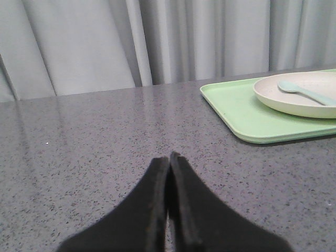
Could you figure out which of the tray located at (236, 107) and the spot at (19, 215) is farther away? tray located at (236, 107)
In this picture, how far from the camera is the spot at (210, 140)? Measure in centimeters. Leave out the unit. 35
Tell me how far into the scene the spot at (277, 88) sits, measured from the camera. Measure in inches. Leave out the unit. 20
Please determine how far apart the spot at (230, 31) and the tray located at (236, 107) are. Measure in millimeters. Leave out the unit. 271
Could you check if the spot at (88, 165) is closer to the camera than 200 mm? No.
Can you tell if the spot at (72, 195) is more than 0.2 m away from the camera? Yes.
